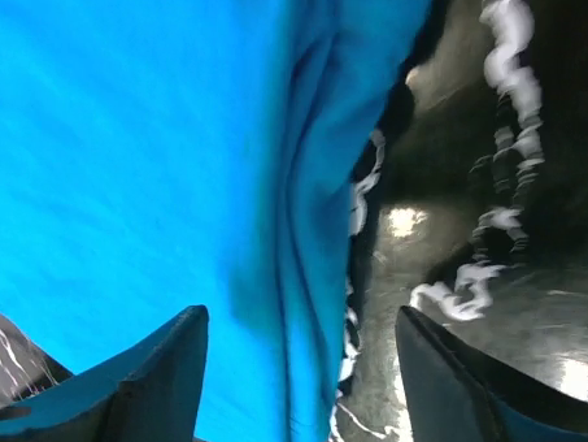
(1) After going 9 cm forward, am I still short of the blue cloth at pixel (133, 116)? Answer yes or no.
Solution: no
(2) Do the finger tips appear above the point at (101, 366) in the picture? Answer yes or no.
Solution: yes
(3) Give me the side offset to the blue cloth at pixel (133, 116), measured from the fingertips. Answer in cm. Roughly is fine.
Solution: 5 cm left
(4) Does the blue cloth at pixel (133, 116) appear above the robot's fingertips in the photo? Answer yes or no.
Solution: yes
